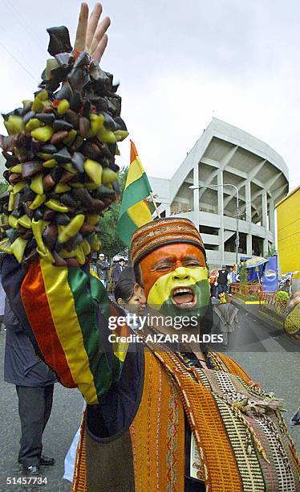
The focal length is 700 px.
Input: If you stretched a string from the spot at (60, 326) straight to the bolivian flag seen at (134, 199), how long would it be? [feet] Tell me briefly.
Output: Around 4.3 ft.
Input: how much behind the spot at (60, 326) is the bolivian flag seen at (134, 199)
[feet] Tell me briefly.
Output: 3.8 ft.
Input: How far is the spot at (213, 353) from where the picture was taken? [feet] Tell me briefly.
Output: About 11.2 ft.
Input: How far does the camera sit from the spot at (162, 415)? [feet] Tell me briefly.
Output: Close to 9.6 ft.
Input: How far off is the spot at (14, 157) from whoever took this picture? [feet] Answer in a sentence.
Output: It's roughly 8.8 ft from the lens.
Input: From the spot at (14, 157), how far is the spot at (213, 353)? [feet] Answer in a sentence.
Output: They're about 4.5 ft apart.
